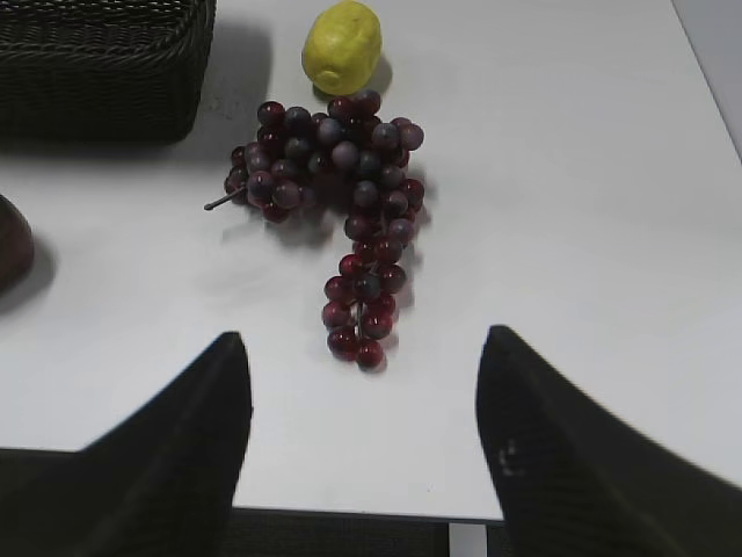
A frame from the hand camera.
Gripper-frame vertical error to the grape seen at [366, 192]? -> down by 5.7 centimetres
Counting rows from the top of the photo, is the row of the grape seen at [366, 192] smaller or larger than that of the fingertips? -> smaller
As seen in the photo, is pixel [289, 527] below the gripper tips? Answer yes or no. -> yes
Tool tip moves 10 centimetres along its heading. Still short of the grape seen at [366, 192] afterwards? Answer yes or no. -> yes
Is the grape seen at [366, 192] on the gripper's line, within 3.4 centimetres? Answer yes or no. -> no
